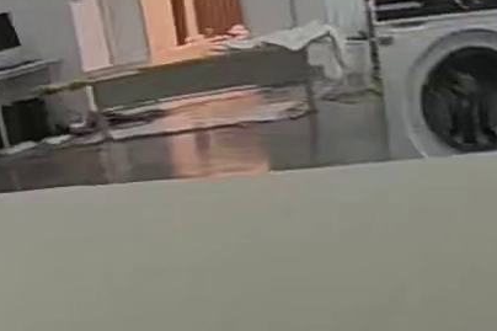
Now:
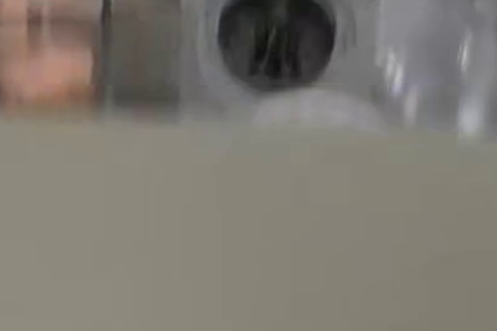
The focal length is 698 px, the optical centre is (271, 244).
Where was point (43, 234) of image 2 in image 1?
[374, 239]
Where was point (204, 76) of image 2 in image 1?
[412, 152]
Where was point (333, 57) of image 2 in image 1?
out of view
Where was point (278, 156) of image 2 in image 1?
out of view
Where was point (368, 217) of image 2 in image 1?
out of view
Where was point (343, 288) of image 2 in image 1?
out of view
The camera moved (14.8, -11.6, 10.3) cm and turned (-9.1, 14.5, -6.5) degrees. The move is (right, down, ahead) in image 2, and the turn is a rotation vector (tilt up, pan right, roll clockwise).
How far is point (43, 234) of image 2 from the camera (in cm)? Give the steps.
Same point in image 1: (374, 239)
Lens distortion: too large to triangulate
Depth by eye ≈ 65.7 cm
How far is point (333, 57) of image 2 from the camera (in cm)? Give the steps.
Same point in image 1: out of view, so can't triangulate
Depth by eye ≈ 205.3 cm
